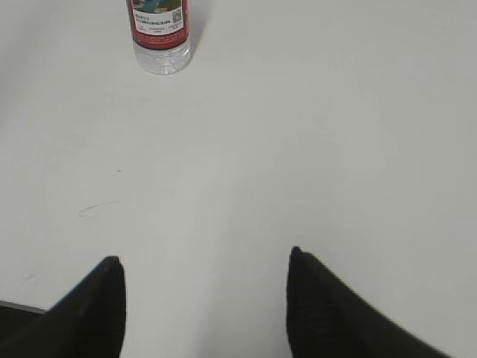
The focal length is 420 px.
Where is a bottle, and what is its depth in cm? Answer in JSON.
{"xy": [159, 21], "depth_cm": 39.8}
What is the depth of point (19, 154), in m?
0.389
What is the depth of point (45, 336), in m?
0.078
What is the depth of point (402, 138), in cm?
39.7
